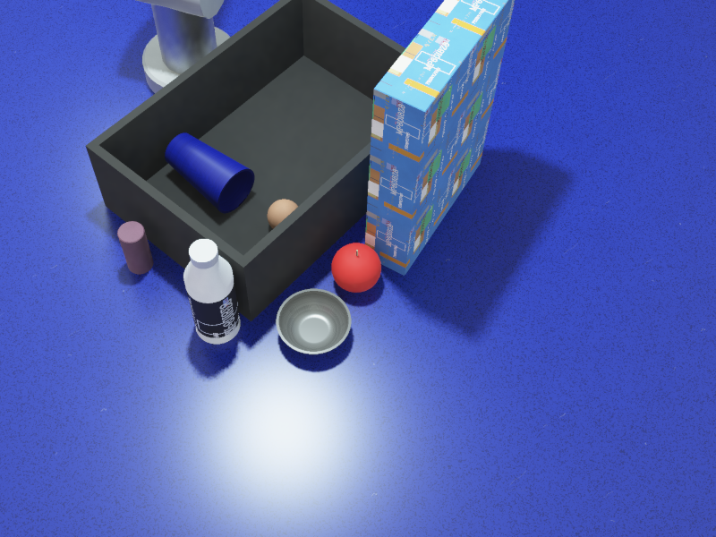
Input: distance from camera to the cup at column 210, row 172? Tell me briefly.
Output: It's about 1.17 m away.
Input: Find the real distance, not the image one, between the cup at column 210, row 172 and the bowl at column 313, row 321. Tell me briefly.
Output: Close to 0.23 m.
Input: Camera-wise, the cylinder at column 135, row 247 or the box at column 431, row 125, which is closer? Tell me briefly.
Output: The box.
